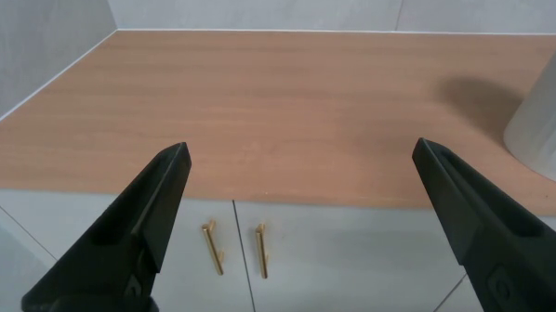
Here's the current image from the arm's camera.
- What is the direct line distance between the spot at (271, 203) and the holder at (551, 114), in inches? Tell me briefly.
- Approximately 15.1 inches.
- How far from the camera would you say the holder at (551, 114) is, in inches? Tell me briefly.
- It's roughly 15.2 inches from the lens.
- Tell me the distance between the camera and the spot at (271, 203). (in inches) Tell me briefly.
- 16.7 inches, roughly.
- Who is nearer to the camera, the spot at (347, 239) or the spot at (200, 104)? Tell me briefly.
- The spot at (347, 239) is closest.
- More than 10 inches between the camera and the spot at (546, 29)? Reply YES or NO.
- YES.
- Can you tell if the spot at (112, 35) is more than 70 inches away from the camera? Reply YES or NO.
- NO.
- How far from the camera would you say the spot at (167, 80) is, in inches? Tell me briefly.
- Estimated at 25.2 inches.
